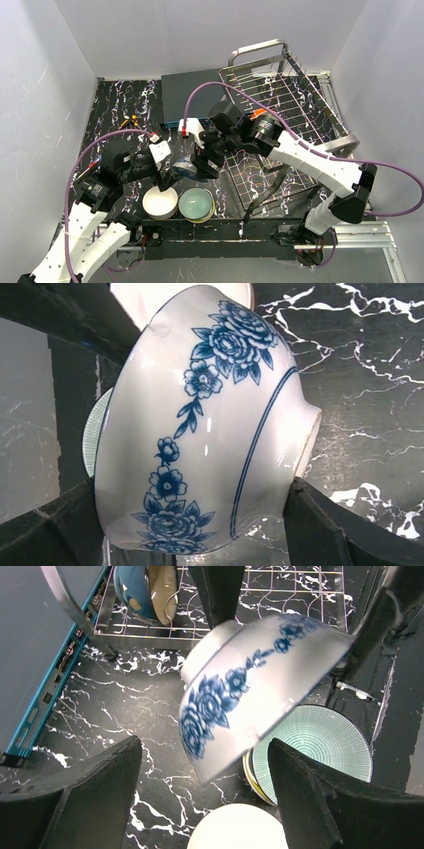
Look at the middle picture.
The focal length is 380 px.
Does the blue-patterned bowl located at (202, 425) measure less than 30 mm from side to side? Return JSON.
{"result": false}
